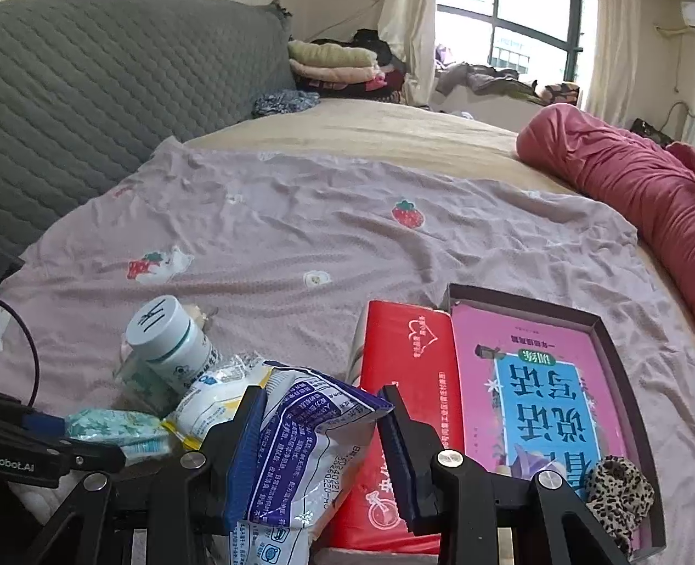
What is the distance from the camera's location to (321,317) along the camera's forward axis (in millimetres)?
364

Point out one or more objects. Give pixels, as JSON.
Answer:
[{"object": "leopard-print scrunchie", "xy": [615, 490]}, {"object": "grey quilted headboard", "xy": [55, 106]}, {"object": "shallow dark tray", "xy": [616, 373]}, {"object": "rolled crimson blanket", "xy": [670, 205]}]

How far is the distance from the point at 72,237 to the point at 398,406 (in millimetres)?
608

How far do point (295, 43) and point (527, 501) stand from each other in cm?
215.9

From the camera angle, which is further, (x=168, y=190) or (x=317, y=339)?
(x=168, y=190)

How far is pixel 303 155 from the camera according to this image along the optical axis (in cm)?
73.3

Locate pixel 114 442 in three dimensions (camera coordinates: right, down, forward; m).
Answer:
(-0.147, 0.100, 0.160)

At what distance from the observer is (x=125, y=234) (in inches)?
18.34

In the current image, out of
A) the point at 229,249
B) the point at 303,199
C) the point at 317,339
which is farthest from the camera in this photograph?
the point at 303,199

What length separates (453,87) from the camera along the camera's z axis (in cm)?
246.7

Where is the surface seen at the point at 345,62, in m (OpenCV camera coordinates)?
(0.009, -1.269, 1.656)

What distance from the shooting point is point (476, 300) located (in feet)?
1.230

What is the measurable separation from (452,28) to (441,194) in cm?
328.4

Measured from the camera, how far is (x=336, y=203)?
1.883 feet

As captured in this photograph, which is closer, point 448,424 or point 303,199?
point 448,424

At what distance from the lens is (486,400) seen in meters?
0.284

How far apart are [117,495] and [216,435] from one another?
1.41 inches

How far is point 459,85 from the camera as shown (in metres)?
2.446
